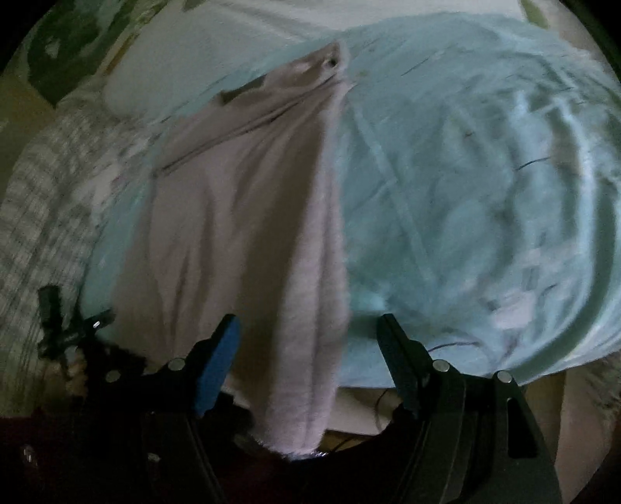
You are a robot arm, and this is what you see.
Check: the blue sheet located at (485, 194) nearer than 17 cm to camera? Yes
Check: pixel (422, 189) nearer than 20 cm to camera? Yes
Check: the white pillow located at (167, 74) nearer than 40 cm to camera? No
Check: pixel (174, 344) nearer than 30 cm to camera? Yes
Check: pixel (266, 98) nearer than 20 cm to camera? No
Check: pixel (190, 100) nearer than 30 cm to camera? No
